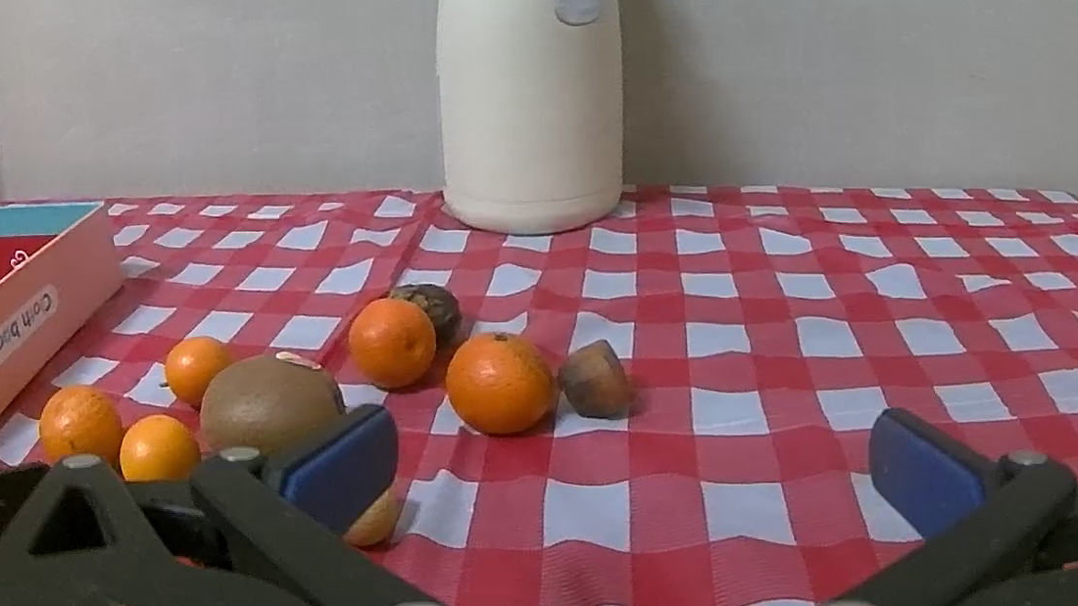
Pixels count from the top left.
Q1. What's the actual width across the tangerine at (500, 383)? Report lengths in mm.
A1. 40 mm

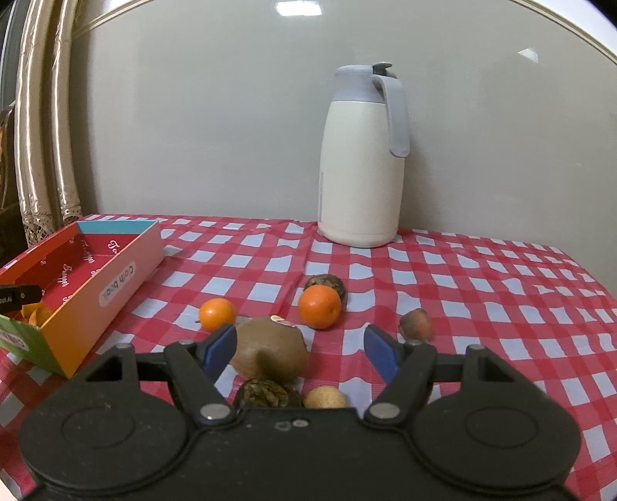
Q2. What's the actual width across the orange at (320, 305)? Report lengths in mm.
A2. 38 mm

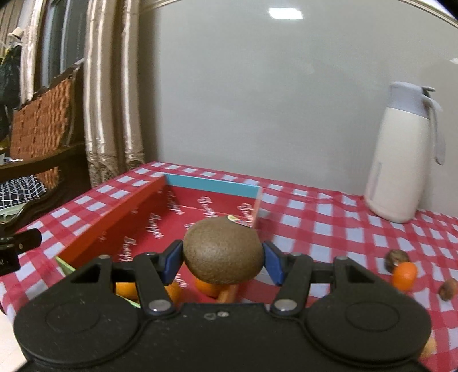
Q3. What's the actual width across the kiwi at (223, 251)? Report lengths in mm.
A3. 46 mm

